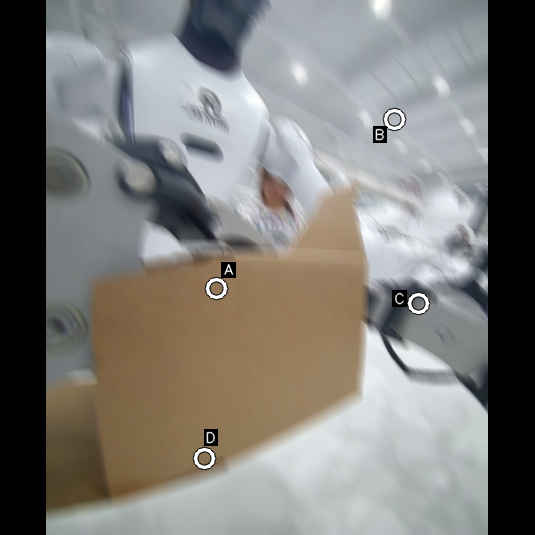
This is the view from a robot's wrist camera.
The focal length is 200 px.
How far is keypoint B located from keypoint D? approx. 588.7 centimetres
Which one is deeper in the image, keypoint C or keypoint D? keypoint C
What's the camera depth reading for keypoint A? approx. 6.4 centimetres
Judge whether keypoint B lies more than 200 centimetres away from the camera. yes
